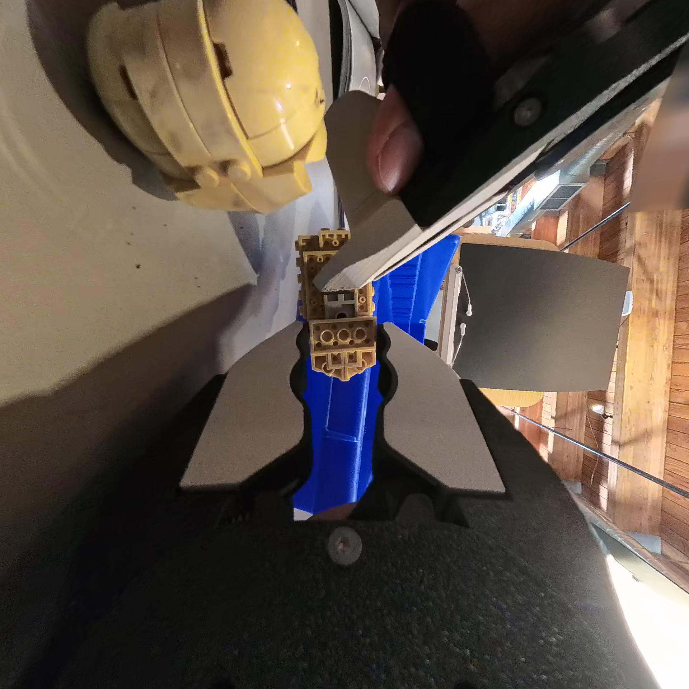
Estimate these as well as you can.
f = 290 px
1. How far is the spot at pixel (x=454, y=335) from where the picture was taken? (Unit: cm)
58 cm
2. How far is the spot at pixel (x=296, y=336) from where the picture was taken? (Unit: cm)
11 cm
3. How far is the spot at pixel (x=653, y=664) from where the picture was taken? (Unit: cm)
47 cm
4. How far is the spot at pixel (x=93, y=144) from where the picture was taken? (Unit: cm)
6 cm
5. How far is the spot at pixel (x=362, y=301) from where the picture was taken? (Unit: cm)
14 cm
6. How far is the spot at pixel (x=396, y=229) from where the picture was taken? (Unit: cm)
10 cm
